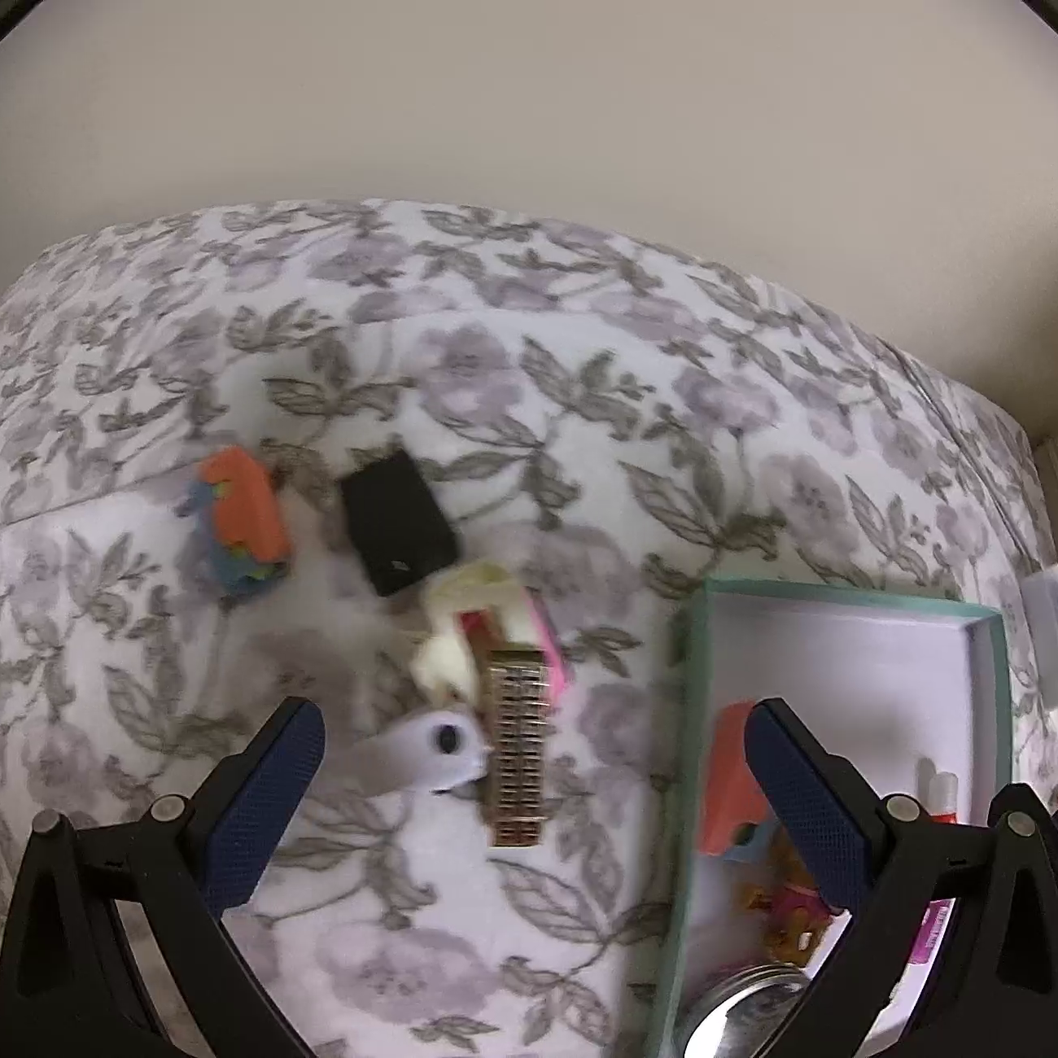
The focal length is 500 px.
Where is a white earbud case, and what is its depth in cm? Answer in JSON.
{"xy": [427, 752], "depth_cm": 14.6}
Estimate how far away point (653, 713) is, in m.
0.208
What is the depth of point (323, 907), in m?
0.163
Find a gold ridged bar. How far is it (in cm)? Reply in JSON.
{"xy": [519, 757], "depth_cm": 16.8}
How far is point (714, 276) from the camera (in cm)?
32.2
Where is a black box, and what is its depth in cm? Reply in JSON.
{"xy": [396, 521], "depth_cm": 20.0}
